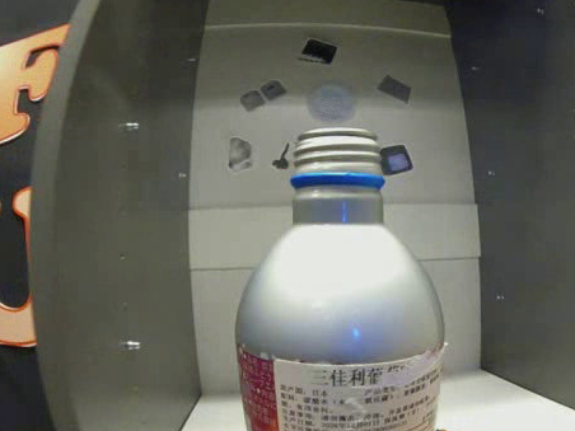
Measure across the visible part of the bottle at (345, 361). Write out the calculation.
True span: about 5.6 cm
Endpoints: (239, 369), (443, 354)
Span in the image = sqrt((443 - 239)^2 + (369 - 354)^2) = 205 px
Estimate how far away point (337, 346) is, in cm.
9.4
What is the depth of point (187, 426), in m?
0.33
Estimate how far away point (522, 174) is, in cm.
40.0
